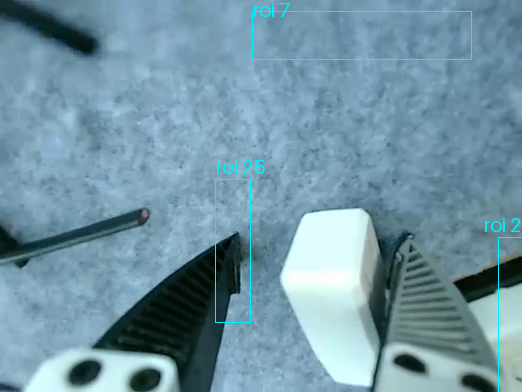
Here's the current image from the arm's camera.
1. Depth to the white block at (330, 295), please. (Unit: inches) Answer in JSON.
{"result_in": 3.7}
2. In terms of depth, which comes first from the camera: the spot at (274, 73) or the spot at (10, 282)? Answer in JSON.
{"result": "spot at (274, 73)"}
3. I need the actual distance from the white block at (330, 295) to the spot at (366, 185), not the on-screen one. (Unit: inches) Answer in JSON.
{"result_in": 1.4}
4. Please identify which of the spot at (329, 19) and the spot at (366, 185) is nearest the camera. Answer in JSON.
{"result": "spot at (329, 19)"}
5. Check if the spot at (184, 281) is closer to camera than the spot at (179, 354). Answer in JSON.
{"result": false}
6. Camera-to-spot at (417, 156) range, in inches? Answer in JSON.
{"result_in": 4.1}
